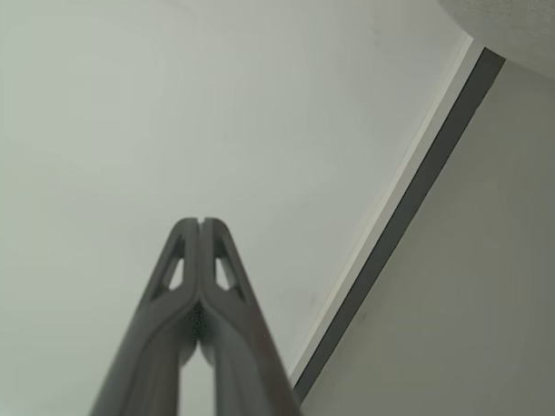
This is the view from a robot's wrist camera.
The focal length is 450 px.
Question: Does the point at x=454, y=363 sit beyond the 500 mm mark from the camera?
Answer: yes

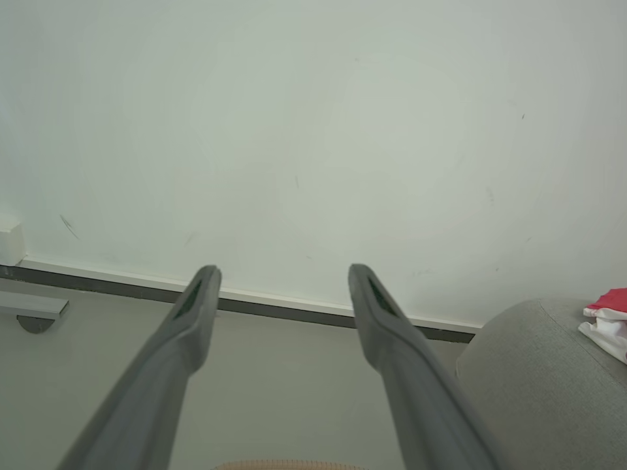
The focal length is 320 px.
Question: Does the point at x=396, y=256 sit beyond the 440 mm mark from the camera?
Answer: yes

